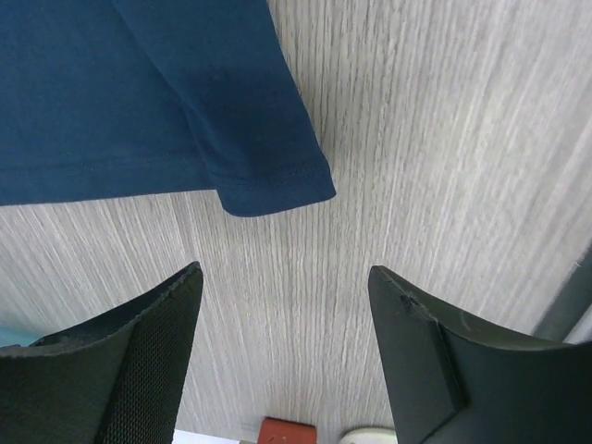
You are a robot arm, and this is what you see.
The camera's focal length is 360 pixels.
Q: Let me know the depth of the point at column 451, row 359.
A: 7.5 centimeters
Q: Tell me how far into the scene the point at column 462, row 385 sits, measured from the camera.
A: 7.0 centimeters
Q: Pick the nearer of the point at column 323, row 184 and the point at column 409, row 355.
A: the point at column 409, row 355
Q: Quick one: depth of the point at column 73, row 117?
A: 19.0 centimeters
